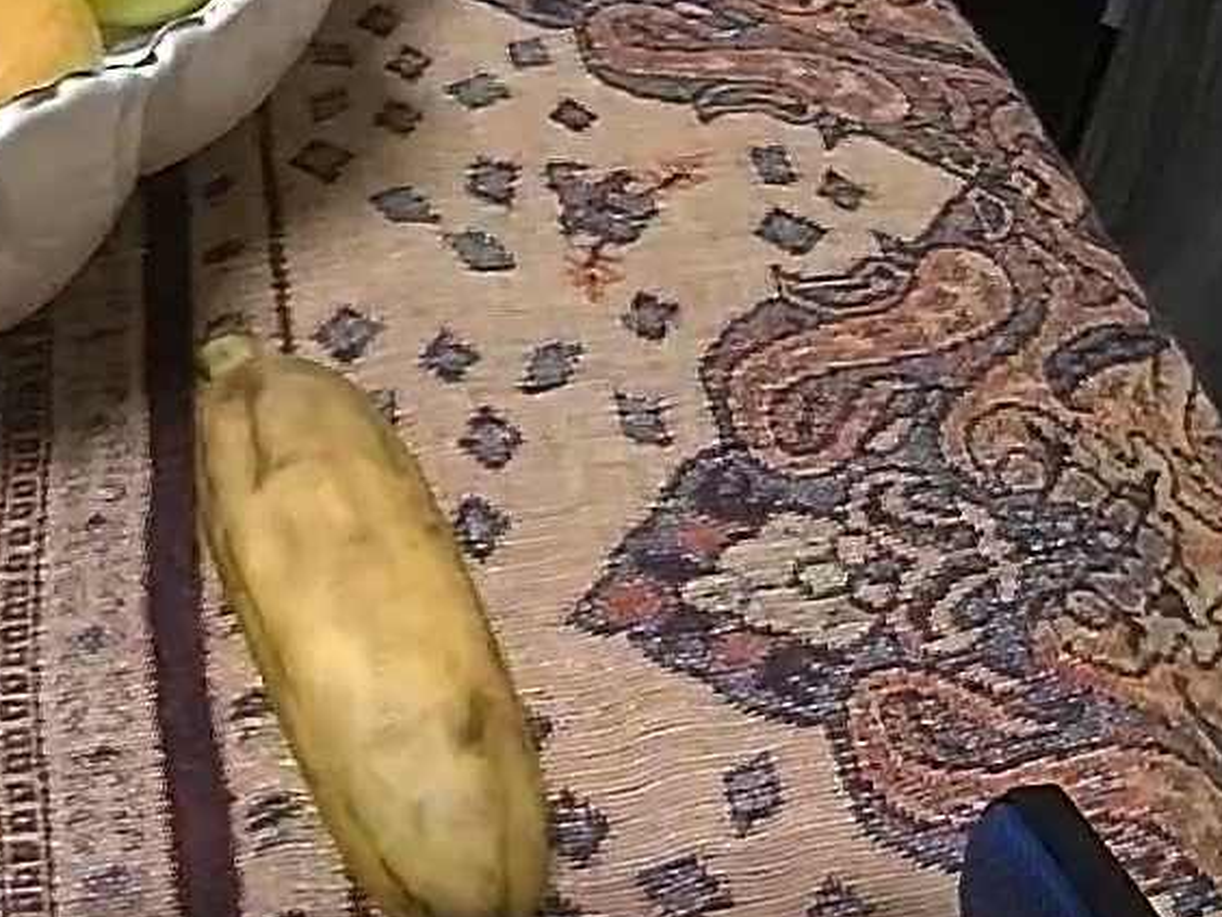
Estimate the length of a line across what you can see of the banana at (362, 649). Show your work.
Physical size ~ 2.8 cm
Edges: (265, 691), (483, 598)
Apparent size = sqrt((483 - 265)**2 + (691 - 598)**2) = 237 px
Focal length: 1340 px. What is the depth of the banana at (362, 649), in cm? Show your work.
Depth = focal length * physical size / apparent size = 1340 * 2.8 / 237 = 15.8 cm
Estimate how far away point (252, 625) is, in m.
0.163
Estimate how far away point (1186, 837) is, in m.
0.154
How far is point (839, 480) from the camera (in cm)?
19.3
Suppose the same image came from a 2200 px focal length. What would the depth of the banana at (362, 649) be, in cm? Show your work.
Depth = focal length * physical size / apparent size = 2200 * 2.8 / 237 = 26.0 cm
